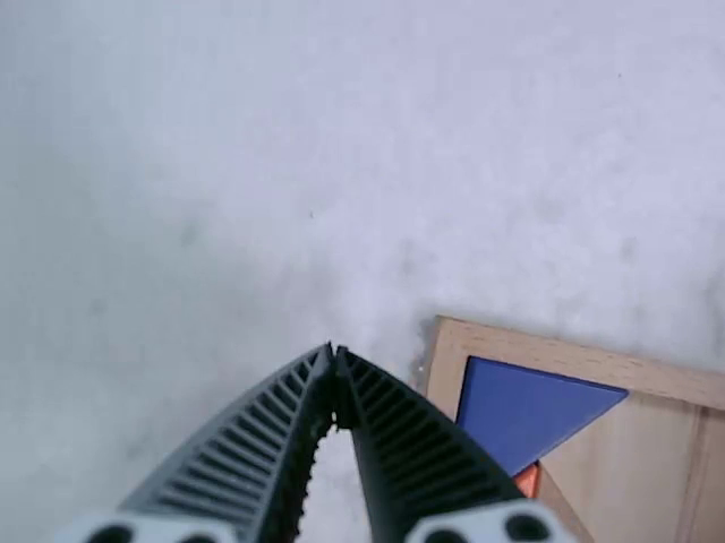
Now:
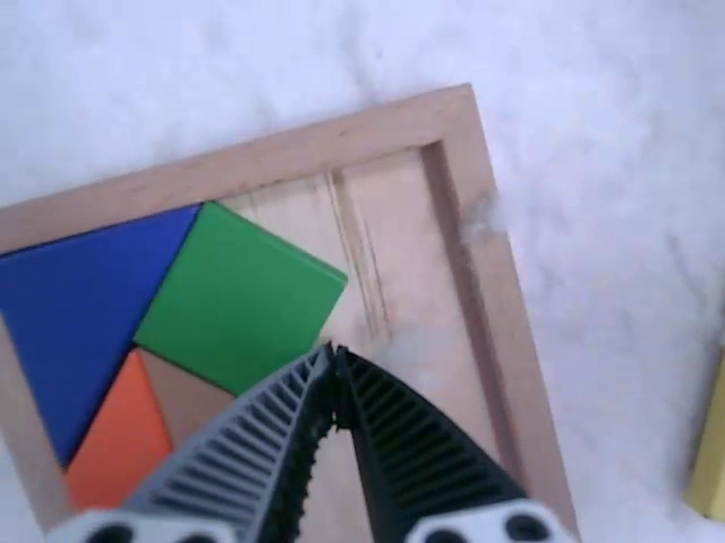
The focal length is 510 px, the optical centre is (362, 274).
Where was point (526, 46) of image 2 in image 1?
out of view
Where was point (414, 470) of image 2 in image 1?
on the gripper
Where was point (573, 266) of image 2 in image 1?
out of view
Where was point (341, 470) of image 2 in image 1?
out of view
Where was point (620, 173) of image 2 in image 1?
out of view
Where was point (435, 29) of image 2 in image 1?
out of view
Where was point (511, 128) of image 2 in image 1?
out of view
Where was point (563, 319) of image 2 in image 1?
out of view
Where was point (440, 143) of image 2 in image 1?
out of view
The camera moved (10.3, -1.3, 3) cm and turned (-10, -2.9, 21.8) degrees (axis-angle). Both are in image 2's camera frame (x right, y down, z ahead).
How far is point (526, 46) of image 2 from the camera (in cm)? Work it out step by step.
In image 1: out of view, so can't triangulate
Depth by eye: about 11.6 cm
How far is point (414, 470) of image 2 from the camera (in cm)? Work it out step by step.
In image 1: it moves with the camera, so can't triangulate
Depth by eye: about 9.0 cm
